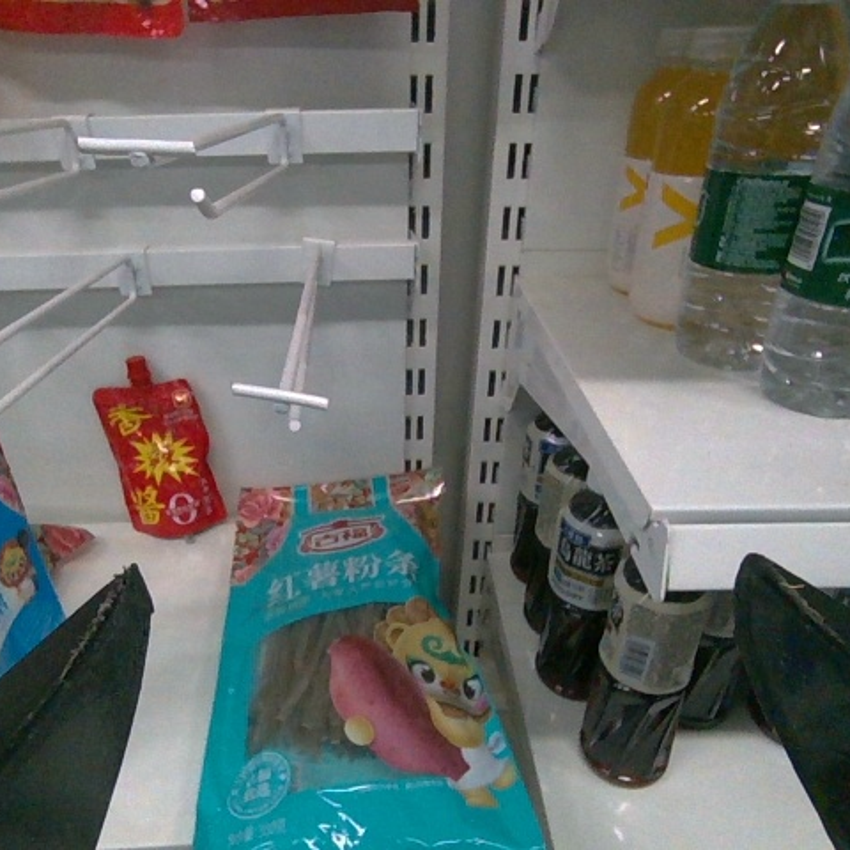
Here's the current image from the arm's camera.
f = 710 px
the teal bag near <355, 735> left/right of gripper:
Left.
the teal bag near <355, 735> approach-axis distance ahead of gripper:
20.9 centimetres.
